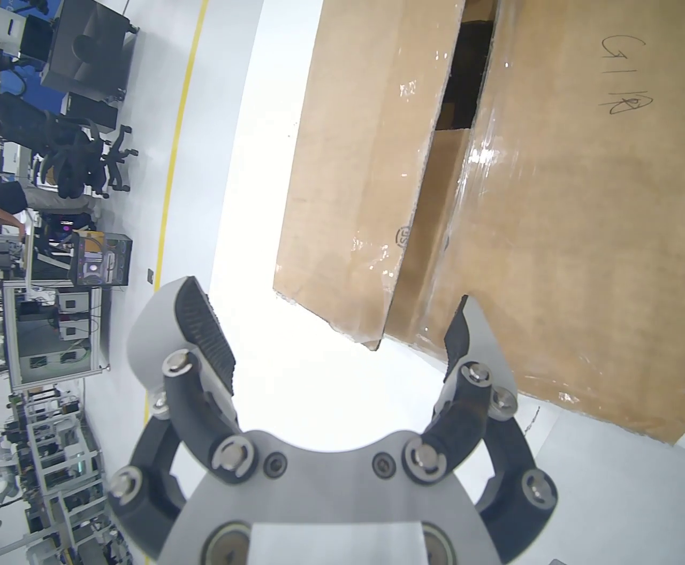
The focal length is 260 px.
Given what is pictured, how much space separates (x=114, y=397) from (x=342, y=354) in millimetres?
3826

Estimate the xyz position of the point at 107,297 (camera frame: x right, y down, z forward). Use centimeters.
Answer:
(-256.4, 12.4, 277.6)

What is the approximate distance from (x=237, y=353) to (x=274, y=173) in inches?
14.15

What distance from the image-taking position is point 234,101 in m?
1.502

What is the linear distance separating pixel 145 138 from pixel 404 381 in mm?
2988

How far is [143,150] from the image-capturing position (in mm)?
2226

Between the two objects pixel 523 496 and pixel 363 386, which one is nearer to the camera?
pixel 523 496

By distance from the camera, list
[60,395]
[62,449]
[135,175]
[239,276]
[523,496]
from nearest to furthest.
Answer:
[523,496], [239,276], [135,175], [62,449], [60,395]

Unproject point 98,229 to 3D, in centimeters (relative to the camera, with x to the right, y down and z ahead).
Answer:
(-288.4, -69.8, 297.6)

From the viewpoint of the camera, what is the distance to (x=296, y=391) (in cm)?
43.4

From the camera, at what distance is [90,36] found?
7.042 ft

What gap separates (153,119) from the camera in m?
2.119

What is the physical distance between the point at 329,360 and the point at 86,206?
3.933 m

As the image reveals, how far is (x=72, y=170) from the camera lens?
2133 mm

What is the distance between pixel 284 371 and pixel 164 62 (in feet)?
9.636

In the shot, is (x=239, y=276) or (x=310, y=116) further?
(x=239, y=276)

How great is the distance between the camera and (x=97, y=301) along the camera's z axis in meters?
2.654

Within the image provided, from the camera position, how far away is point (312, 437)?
41.8cm

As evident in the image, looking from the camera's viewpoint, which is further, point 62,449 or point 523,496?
point 62,449

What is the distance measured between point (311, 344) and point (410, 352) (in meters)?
0.159

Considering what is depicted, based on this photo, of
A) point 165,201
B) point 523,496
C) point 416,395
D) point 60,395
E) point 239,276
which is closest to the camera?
point 523,496

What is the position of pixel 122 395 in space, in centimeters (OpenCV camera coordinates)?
(-234.3, 120.9, 270.8)

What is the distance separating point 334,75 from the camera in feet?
0.560
